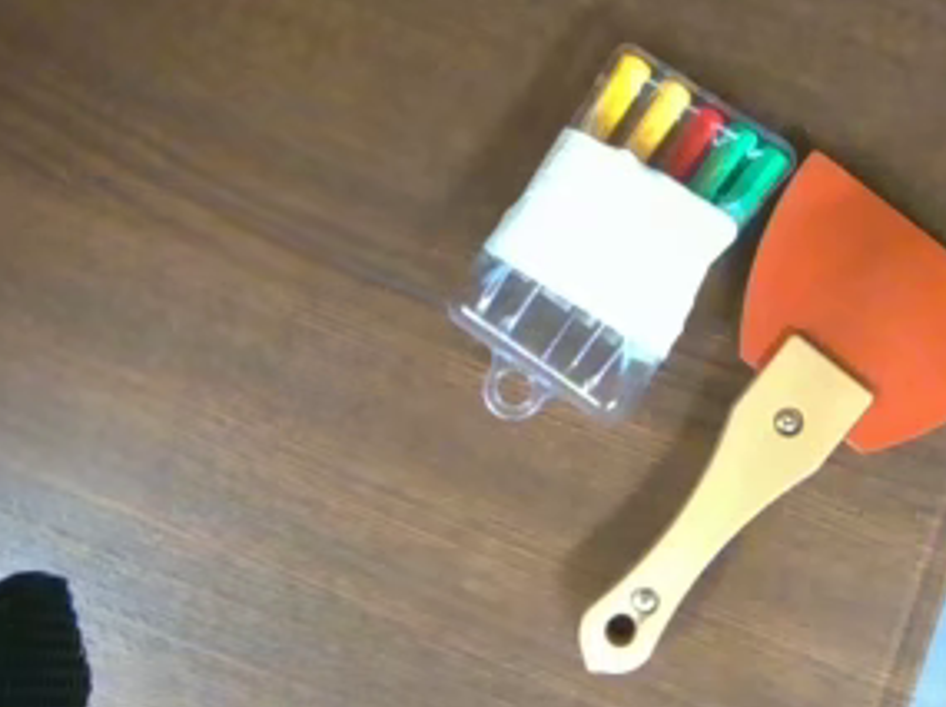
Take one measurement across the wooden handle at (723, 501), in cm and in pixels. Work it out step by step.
Real size ≈ 12.9 cm
Endpoints: (590, 669), (832, 366)
Apparent size = √((832 - 590)² + (669 - 366)²) = 388 px
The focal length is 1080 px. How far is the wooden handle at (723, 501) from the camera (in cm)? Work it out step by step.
Distance = focal length × real size / apparent size = 1080 × 12.9 / 388 = 35.9 cm
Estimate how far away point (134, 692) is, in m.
0.380
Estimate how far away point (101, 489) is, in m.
0.385
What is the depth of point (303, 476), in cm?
38.1
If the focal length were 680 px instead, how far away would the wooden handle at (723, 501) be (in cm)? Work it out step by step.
Distance = focal length × real size / apparent size = 680 × 12.9 / 388 = 22.6 cm
